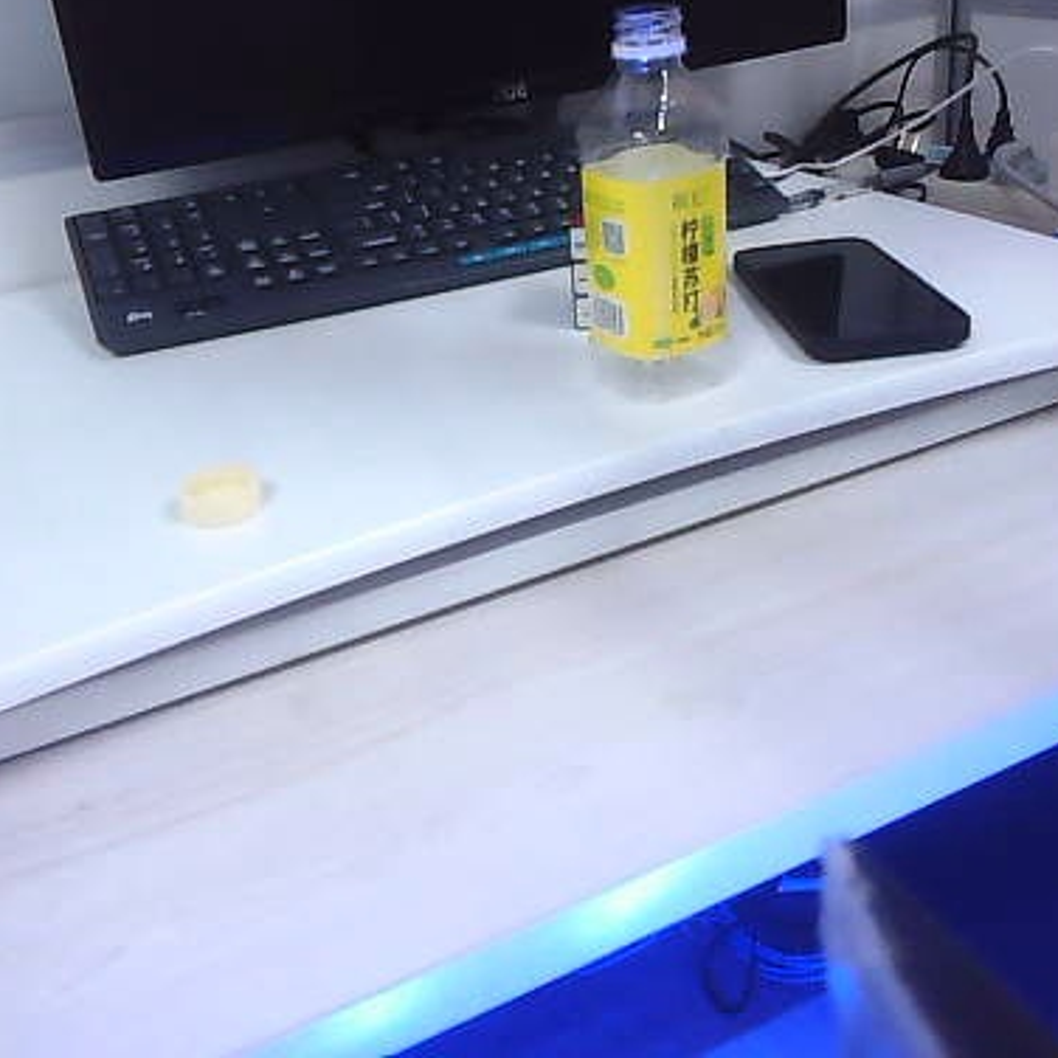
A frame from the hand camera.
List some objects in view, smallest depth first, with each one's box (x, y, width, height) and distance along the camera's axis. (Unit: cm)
1. plastic bottle: [577, 6, 149, 391], 55.4 cm
2. black smartphone: [734, 239, 237, 124], 66.9 cm
3. black keyboard: [68, 141, 720, 214], 76.8 cm

